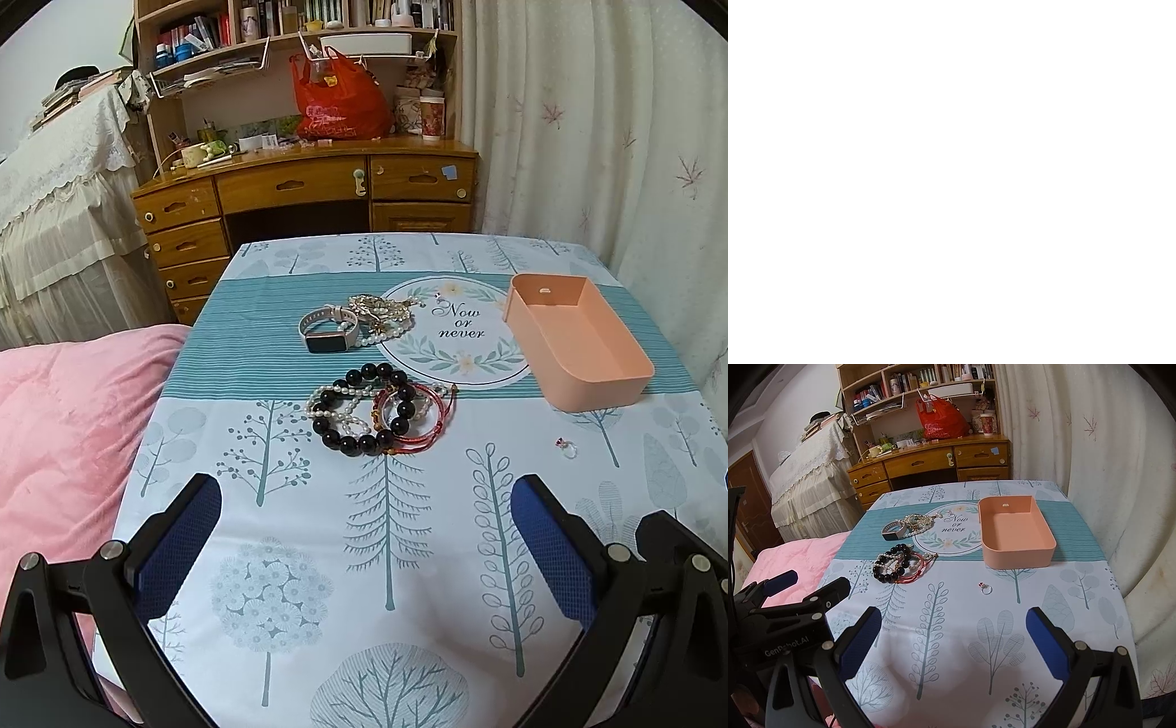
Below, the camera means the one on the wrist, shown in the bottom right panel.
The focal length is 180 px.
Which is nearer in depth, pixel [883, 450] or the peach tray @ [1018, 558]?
peach tray @ [1018, 558]
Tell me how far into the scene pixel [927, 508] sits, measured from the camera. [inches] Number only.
19
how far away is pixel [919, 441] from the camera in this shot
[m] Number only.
1.20
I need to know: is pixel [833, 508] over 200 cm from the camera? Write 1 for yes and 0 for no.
0
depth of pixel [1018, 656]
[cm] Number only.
18
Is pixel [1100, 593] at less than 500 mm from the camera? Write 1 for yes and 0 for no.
1
